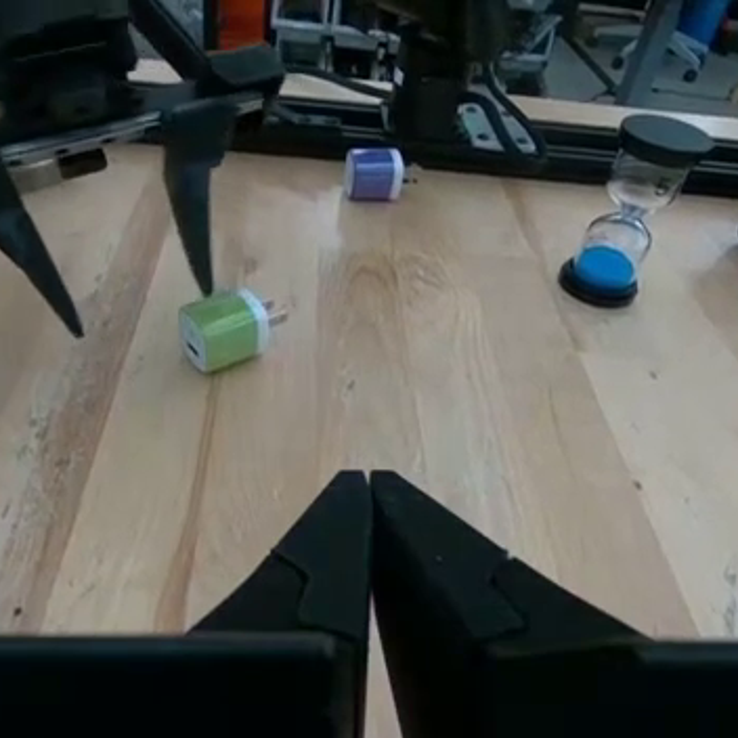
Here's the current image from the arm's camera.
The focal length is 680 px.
Could you tell me whether the small green plug block seen at (223, 330) would fit into a gap 7 centimetres wide?
Yes
Could you tell me whether the purple block seen at (374, 172) would fit into a gap 2.4 centimetres wide?
No
How far back from the lens is the blue-sand hourglass seen at (611, 233), in cm? A rough figure will do. Tell me briefly.
Estimated at 39 centimetres.
Determine whether the small green plug block seen at (223, 330) or the purple block seen at (374, 172) is closer to the camera. Reply in plain English.
The small green plug block, by the look of it.
